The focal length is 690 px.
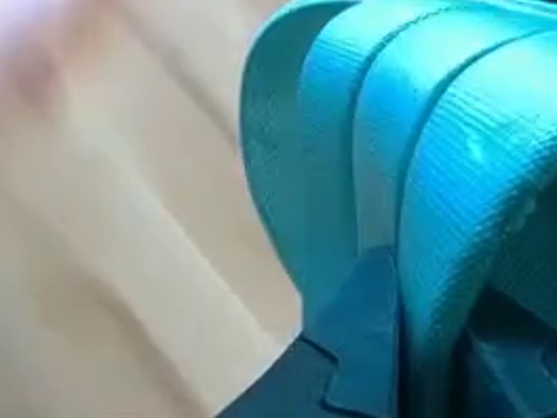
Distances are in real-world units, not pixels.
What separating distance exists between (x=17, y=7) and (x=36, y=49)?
0.026m

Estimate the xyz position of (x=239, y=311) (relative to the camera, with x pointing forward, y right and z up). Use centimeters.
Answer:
(33.5, -1.7, -4.8)

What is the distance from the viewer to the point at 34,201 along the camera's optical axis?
1.242 ft

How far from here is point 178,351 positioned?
343 millimetres

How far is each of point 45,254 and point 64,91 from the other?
86 millimetres

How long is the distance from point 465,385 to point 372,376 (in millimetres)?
14

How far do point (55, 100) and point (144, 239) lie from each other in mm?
94

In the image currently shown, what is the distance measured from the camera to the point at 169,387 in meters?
0.343

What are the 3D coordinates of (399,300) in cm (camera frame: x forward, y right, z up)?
(8.6, 1.5, -1.1)

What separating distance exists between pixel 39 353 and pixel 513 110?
1.101ft

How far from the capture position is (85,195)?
14.52 inches

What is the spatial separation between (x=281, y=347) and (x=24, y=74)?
0.675ft

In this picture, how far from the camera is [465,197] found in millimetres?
79

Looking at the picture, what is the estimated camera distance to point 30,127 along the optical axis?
38.4cm

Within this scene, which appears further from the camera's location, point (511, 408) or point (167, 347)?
point (167, 347)

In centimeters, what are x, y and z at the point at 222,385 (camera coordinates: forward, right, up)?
(33.4, -2.5, -8.2)

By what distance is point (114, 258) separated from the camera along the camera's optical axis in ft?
1.180

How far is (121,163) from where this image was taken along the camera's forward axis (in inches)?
14.35

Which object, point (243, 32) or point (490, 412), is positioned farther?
point (243, 32)

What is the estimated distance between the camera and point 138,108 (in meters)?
0.365

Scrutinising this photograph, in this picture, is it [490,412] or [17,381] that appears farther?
[17,381]
